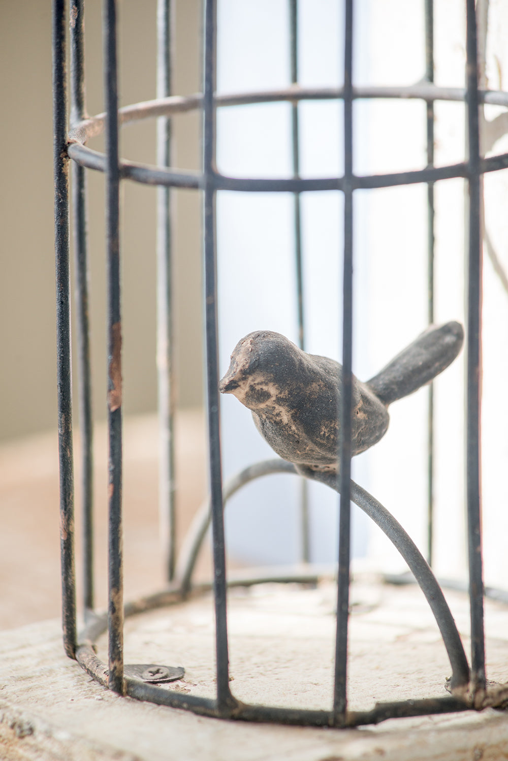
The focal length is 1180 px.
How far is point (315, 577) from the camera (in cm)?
59.6
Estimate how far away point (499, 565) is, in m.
0.589
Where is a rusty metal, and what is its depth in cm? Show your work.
Location: (154, 672)
Endpoints: (123, 670), (184, 675)
Size in pixels = √((184 - 123)² + (675 - 670)²) = 61 px
Actual size ≈ 2.3 cm
Distance = focal length · actual size / size in pixels = 1180 · 2.3 / 61 = 44.5 cm
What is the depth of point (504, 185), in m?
0.541
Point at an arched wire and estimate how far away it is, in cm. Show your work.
Location: (375, 514)
Endpoints: (206, 503), (459, 635)
Size in pixels = √((459 - 206)² + (635 - 503)²) = 285 px
Actual size ≈ 10.1 cm
Distance = focal length · actual size / size in pixels = 1180 · 10.1 / 285 = 41.8 cm
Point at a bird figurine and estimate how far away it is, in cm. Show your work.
Location: (317, 390)
Endpoints: (223, 392), (454, 358)
Size in pixels = √((454 - 223)² + (392 - 358)²) = 233 px
Actual size ≈ 8.0 cm
Distance = focal length · actual size / size in pixels = 1180 · 8.0 / 233 = 40.5 cm
